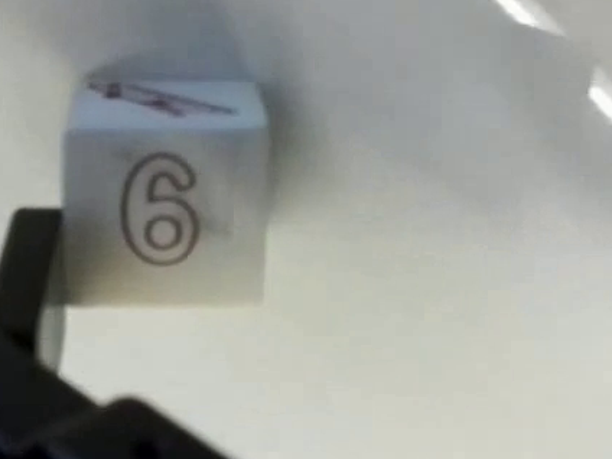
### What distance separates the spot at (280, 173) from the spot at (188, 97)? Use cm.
2.7 cm.

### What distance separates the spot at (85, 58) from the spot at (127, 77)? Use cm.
0.8 cm.

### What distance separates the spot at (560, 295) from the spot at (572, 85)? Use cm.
3.9 cm.

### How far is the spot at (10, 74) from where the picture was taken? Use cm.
17.2 cm.

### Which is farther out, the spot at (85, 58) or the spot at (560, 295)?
The spot at (560, 295).

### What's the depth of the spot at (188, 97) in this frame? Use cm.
16.6 cm.

